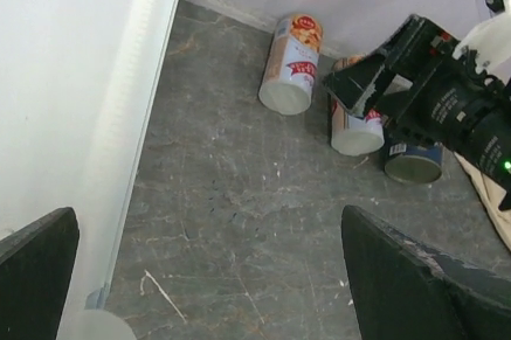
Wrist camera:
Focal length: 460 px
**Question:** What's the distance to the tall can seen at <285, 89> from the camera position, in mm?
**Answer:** 564 mm.

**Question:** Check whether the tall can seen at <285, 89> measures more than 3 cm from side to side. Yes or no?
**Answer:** Yes.

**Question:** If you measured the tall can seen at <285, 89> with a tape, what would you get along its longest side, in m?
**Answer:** 0.137 m.

